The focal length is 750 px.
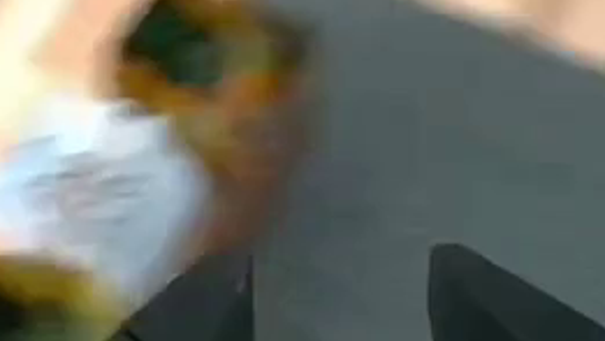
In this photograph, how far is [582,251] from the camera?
1.227ft

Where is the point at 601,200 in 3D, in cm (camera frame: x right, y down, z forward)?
(15.3, 1.5, 38.9)

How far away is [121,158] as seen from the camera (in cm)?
30.9

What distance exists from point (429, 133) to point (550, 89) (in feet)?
0.254

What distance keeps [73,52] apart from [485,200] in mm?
236

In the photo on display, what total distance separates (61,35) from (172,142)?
141mm

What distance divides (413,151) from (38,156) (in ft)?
0.627

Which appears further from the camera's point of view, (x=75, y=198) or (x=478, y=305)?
(x=75, y=198)

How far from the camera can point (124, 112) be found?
1.030 ft

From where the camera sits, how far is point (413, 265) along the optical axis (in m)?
0.365

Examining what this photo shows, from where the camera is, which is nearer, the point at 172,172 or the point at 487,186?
the point at 172,172

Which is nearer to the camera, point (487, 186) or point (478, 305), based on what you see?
point (478, 305)

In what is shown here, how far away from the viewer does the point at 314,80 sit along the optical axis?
41.3 centimetres

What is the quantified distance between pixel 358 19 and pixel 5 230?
239 mm

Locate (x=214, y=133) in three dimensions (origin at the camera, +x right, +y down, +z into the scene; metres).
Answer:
(-0.039, -0.017, 0.333)

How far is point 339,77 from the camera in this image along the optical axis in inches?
16.34

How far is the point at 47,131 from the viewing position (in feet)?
0.996

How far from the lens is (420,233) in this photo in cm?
37.3

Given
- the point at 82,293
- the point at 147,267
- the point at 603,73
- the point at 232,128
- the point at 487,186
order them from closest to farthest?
the point at 82,293 → the point at 147,267 → the point at 232,128 → the point at 487,186 → the point at 603,73

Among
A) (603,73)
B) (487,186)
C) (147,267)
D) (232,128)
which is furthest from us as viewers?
(603,73)

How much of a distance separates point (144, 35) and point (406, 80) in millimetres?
156

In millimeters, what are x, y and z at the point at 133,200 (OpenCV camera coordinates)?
(-70, 12, 308)

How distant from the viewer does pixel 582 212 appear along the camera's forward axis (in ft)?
1.260
